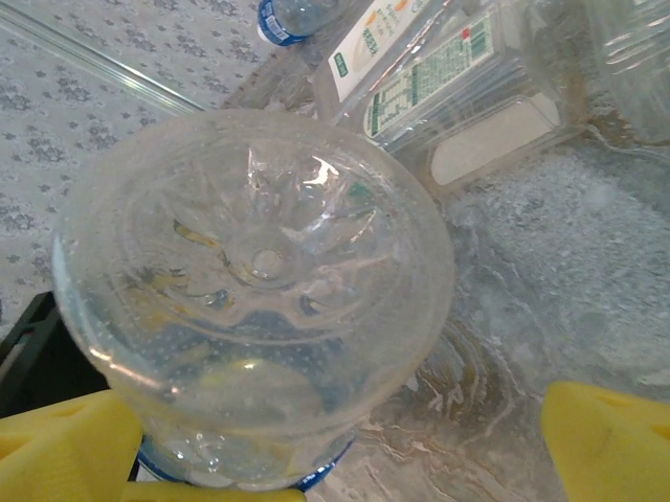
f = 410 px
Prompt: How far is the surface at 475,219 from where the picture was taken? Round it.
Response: 22cm

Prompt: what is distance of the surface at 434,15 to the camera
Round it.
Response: 22cm

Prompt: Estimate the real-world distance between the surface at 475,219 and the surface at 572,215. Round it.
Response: 5cm

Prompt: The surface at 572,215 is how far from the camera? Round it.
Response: 18cm

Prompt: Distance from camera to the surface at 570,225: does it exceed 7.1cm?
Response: yes

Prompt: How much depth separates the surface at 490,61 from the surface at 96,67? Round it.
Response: 52cm

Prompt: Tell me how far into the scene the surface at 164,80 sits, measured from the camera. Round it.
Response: 73cm

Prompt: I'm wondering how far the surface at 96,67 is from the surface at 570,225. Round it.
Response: 77cm

